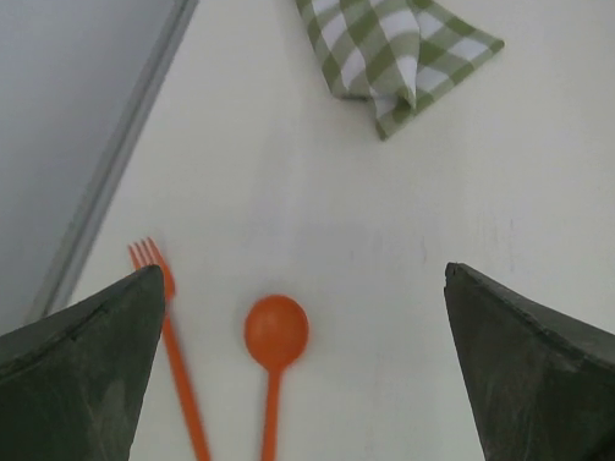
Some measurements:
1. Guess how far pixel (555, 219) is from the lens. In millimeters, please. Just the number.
318
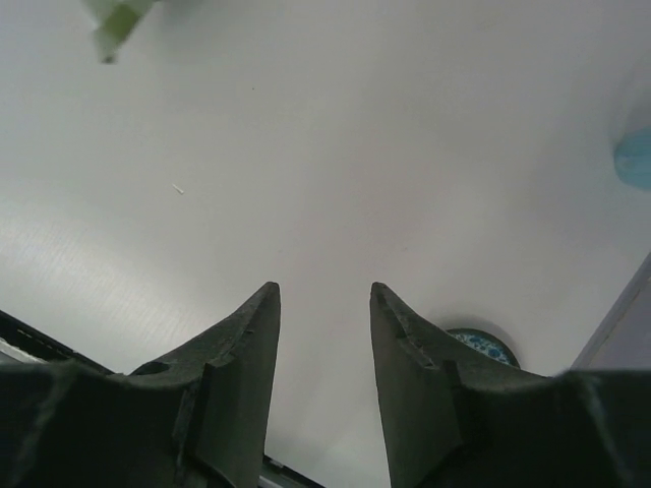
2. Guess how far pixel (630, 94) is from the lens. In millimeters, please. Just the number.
415
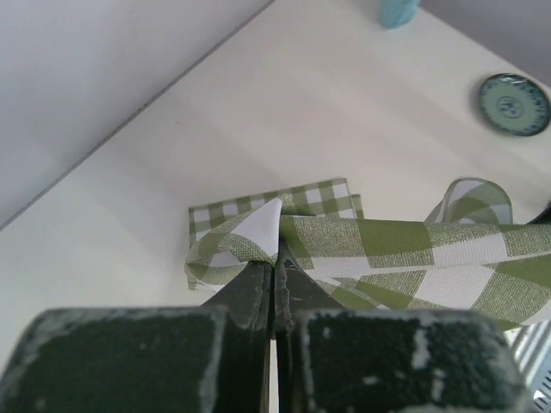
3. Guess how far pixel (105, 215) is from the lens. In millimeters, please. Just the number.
584
